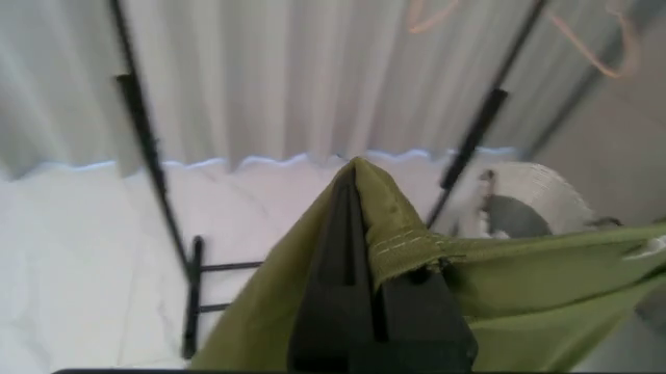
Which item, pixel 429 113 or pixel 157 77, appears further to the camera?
pixel 429 113

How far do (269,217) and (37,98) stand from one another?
867 mm

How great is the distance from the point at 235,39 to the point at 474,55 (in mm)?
919

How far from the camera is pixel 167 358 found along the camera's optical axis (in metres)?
0.927

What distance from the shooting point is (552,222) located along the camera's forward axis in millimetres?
1069

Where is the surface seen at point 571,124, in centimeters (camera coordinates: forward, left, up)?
(149.1, -106.9, 29.3)

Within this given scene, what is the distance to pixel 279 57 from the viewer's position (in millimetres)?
1193

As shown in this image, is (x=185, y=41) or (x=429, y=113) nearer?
(x=185, y=41)

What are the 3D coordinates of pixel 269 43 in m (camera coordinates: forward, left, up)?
(1.163, 0.217, 0.508)

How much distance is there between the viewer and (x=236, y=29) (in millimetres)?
1100

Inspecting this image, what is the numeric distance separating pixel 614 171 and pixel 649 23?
558mm

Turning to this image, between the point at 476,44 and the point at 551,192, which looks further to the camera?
the point at 476,44

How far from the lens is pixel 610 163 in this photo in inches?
53.03

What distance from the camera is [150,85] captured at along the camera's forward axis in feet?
3.839

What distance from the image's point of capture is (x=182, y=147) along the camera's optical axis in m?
1.363

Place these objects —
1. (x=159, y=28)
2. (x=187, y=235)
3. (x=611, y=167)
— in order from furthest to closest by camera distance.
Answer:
(x=611, y=167) > (x=187, y=235) > (x=159, y=28)

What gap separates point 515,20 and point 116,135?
156.0 centimetres

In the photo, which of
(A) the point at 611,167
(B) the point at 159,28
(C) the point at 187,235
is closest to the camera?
(B) the point at 159,28

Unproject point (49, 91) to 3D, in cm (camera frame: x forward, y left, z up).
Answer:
(110.0, 93.3, 32.4)

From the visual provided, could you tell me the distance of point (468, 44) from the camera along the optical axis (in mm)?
1325

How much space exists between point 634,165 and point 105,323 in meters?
1.895

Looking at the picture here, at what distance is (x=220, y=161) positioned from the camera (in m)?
1.461

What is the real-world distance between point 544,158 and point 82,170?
2.029 metres
